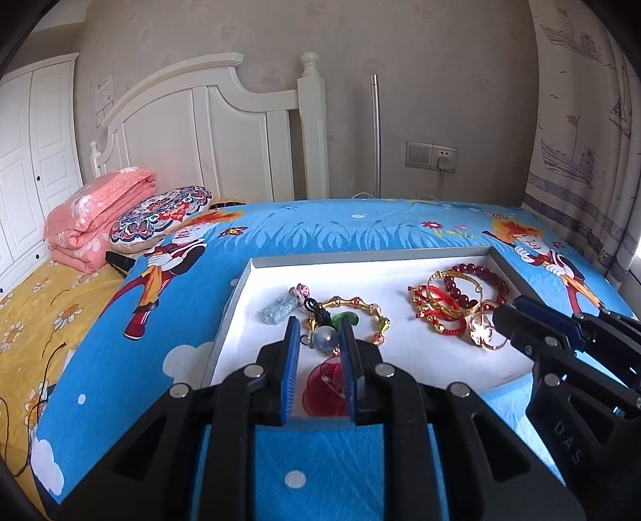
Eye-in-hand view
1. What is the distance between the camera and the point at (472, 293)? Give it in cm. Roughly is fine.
I'd estimate 23 cm.
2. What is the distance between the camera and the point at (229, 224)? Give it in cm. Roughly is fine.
I'd estimate 40 cm.
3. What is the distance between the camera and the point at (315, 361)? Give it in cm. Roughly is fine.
I'd estimate 18 cm.
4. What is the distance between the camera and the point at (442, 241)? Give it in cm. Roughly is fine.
I'd estimate 33 cm.
